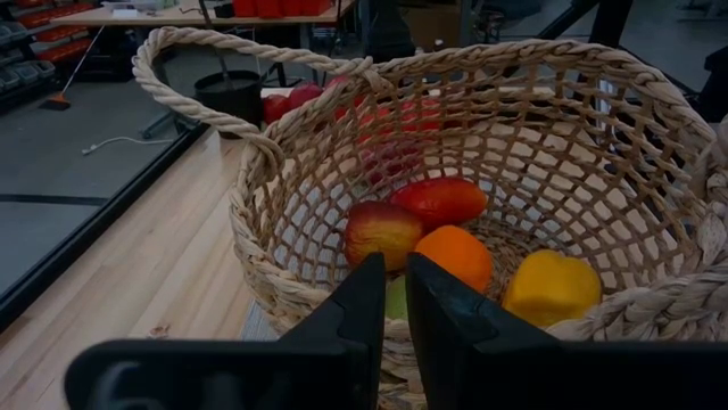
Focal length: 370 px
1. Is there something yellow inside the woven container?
Yes, there is a yellow item inside it.
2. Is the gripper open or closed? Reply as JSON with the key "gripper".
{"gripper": "open"}
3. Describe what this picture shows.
A gripper is reaching toward a woven basket with a rope-like handle that holds red, orange, yellow and green fruit-like items, on a light wooden surface in a workshop-like room.
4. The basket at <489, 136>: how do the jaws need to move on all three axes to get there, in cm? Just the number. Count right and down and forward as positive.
[10.3, -0.3, 25.0]
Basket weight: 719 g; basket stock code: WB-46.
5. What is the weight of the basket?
The basket weighs 719 g.
